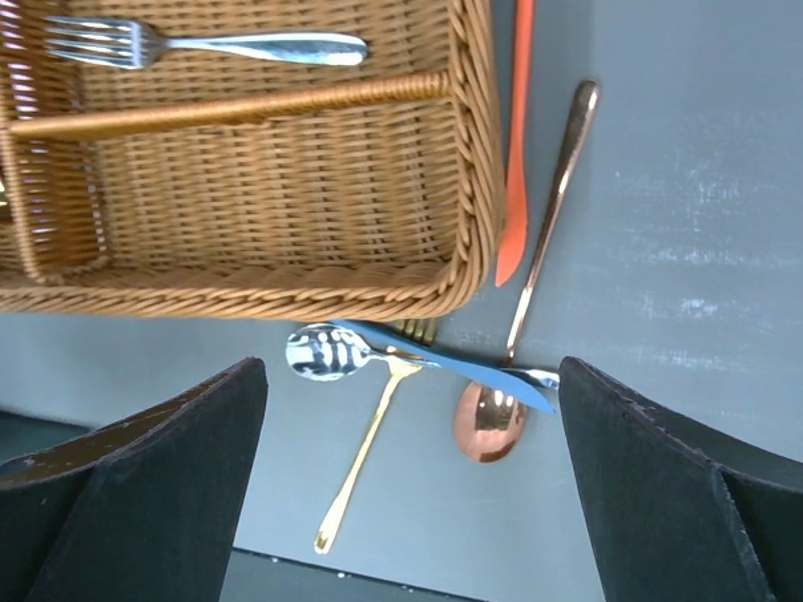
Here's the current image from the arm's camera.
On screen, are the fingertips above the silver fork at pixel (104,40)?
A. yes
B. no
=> B.
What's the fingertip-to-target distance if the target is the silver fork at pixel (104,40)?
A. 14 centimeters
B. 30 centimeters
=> B.
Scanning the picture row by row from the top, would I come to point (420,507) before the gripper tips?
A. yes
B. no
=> B.
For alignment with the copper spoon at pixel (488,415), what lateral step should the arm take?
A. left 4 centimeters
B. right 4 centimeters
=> B.
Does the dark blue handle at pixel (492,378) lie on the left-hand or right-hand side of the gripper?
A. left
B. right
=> B.
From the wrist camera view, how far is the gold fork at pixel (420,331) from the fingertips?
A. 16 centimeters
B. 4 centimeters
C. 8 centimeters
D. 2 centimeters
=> A.
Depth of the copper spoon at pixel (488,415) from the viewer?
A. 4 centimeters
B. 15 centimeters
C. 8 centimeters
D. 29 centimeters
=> D.
